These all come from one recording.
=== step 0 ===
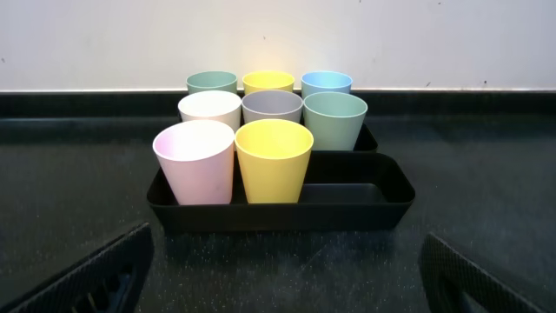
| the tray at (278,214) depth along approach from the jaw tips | 14 centimeters. |
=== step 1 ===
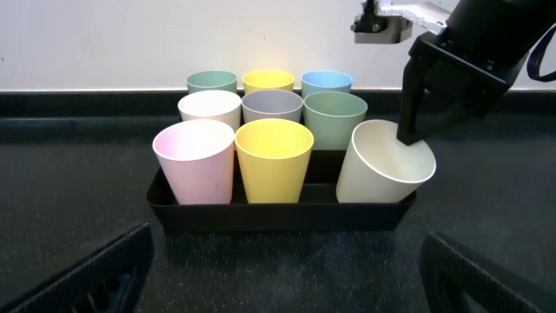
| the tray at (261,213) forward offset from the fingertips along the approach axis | 14 centimeters. |
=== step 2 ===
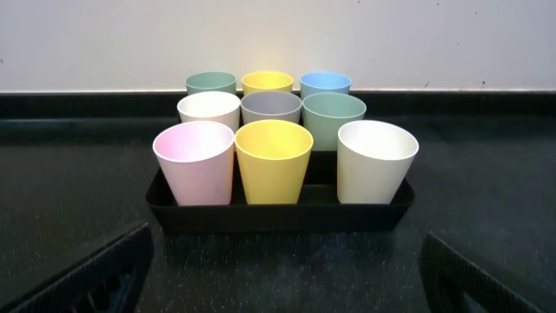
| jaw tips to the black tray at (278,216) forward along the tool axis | 14 centimeters. |
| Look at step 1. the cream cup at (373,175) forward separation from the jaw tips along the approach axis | 15 centimeters. |
